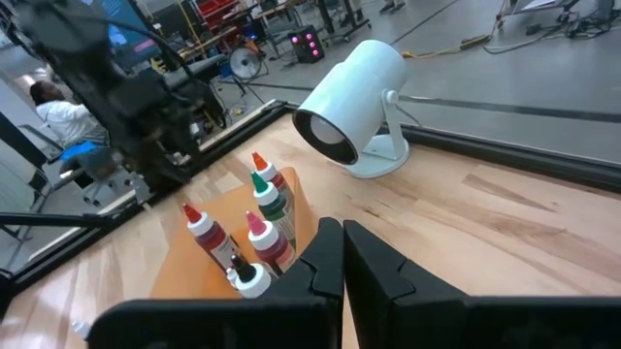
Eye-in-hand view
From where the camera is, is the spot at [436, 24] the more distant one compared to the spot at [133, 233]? yes
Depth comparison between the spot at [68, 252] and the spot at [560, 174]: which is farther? I'd go with the spot at [68, 252].
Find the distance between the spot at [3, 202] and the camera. Around 3935 millimetres.
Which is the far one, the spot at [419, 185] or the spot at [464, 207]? I'd go with the spot at [419, 185].
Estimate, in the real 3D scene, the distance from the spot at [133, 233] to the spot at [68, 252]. I'd say 162 millimetres.
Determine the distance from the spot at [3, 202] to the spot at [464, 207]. roughly 5411 millimetres
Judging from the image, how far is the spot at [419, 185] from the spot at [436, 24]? About 4174 millimetres apart.
